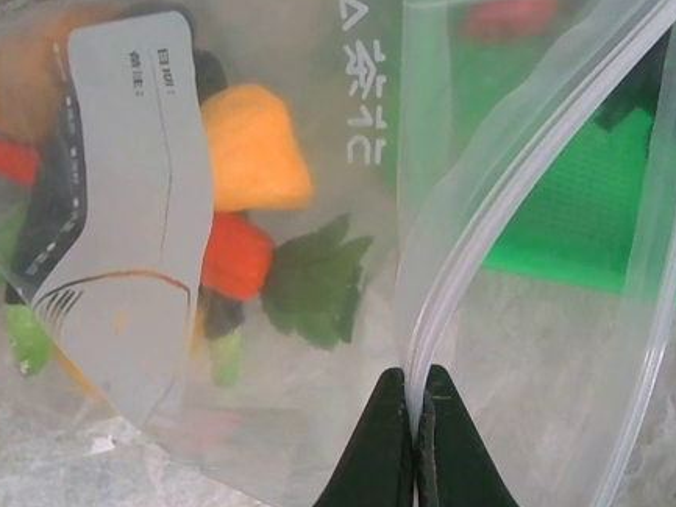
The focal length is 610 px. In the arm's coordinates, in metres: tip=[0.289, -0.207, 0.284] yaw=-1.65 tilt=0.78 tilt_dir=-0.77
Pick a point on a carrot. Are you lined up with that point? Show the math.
Carrot: pixel (13, 161)
Going straight down, the gripper lands at: (140, 290)
Error right in the image ≈ -0.061 m
Error up in the image ≈ 0.064 m
Image right, in the arm's axes = (cos(yaw), sin(yaw)) = (cos(-1.65), sin(-1.65)) = (-0.079, -0.997)
Image up, in the arm's axes = (-sin(yaw), cos(yaw)) = (0.997, -0.079)
Move = error right × image right + error up × image up = -0.061 × (-0.079, -0.997) + 0.064 × (0.997, -0.079) = (0.069, 0.056) m
Target = tip + move = (0.289, -0.207) + (0.069, 0.056) = (0.358, -0.151) m
Length of the move = √(0.069² + 0.056²) = 0.089 m
Lined up (within 0.02 m)? 0.089 ≥ 0.02, so no
